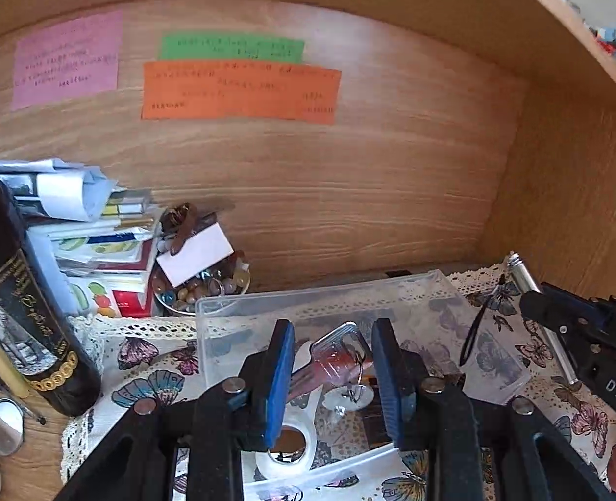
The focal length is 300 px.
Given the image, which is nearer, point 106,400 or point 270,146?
point 106,400

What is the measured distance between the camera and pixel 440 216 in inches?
17.07

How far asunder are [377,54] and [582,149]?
0.307 metres

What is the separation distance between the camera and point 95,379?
21.5 cm

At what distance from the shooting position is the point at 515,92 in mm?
331

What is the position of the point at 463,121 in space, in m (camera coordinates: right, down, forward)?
(0.211, -0.179, 0.348)

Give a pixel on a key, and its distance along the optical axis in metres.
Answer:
(334, 353), 0.128 metres

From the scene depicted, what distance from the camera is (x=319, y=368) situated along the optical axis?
12.4 centimetres

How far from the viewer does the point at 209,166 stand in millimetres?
305

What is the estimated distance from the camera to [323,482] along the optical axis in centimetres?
18.2

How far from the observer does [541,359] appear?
0.963ft

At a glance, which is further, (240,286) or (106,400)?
(240,286)

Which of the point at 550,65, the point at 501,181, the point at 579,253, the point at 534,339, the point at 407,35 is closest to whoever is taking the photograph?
the point at 550,65

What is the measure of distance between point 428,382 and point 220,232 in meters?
0.240

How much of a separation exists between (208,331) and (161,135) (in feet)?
0.668

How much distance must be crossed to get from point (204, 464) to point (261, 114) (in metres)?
0.304

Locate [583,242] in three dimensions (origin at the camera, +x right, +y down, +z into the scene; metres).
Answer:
(0.370, -0.012, 0.280)

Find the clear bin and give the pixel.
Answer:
[432, 284]

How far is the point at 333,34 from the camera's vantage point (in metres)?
0.253
